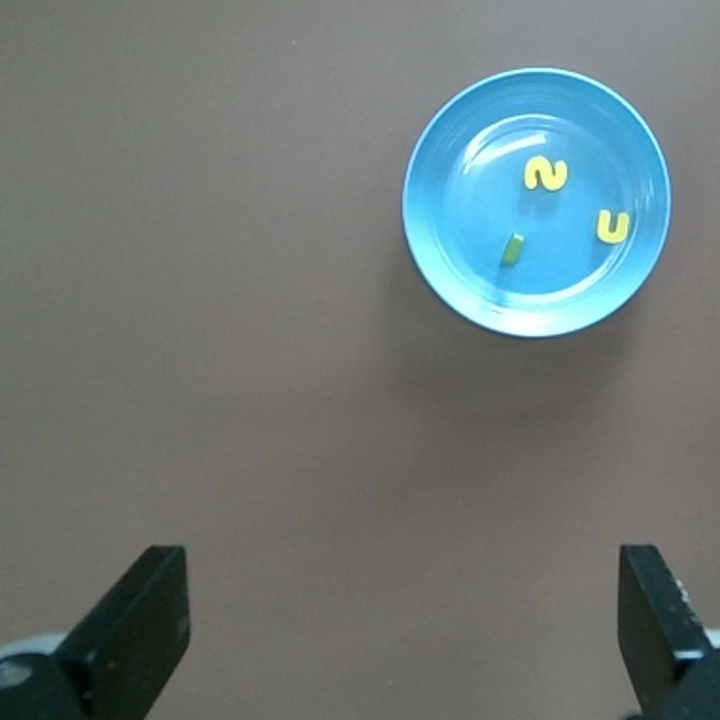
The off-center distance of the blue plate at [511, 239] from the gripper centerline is 5.5 cm to the right.
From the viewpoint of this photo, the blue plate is 56.0 cm away.
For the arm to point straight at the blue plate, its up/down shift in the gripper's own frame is 6.2 cm up.
